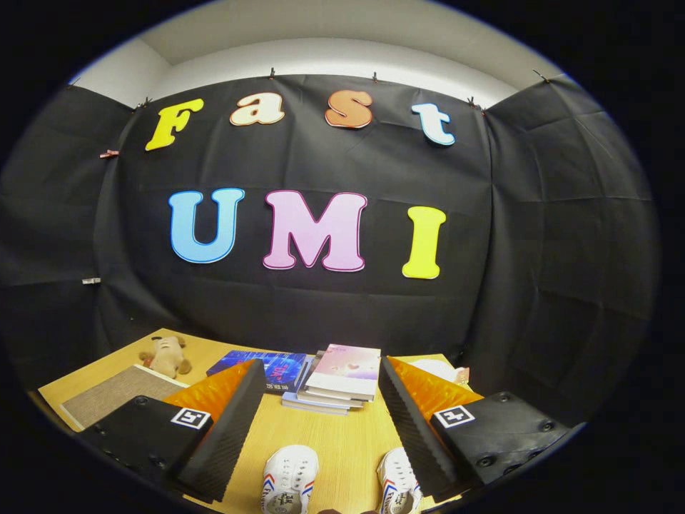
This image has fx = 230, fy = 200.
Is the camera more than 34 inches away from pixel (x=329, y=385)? no
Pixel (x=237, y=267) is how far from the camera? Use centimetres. 80.5 centimetres
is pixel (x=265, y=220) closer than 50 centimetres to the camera no
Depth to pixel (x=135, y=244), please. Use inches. 30.0 inches
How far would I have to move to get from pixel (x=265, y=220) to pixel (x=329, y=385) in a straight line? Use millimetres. 646 millimetres
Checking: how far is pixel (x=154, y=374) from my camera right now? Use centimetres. 26.0 centimetres
